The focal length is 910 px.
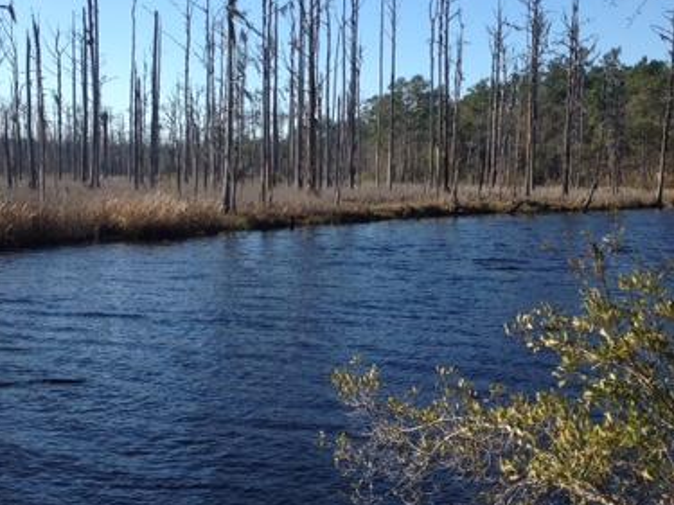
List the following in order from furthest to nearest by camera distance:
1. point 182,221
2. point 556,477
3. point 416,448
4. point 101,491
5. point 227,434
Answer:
point 182,221 → point 227,434 → point 101,491 → point 416,448 → point 556,477

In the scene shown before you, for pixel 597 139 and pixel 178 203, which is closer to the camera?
pixel 178 203

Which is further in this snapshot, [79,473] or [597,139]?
[597,139]

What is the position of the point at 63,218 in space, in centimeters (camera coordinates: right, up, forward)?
(-684, 85, 2274)

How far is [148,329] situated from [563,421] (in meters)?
9.13

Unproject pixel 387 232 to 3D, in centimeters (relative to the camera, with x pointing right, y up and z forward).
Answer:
(162, 64, 2933)

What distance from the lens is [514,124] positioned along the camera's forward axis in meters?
64.0

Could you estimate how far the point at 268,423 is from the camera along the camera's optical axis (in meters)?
7.81

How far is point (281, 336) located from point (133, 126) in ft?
139

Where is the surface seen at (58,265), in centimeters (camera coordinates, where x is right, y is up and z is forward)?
(-561, -25, 1829)

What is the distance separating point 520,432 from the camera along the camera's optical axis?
144 inches

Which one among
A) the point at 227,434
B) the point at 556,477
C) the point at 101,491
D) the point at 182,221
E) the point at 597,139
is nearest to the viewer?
the point at 556,477

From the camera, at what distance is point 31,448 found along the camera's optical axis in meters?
6.93

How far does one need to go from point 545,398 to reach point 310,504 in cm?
278

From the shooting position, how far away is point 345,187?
44.7 metres

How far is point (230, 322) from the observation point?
12.6 metres

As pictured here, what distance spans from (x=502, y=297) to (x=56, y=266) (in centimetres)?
879

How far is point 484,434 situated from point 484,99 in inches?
3025

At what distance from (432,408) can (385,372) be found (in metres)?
5.27

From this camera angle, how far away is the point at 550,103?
251 ft

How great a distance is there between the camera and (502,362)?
9.97m

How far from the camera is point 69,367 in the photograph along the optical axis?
9613mm
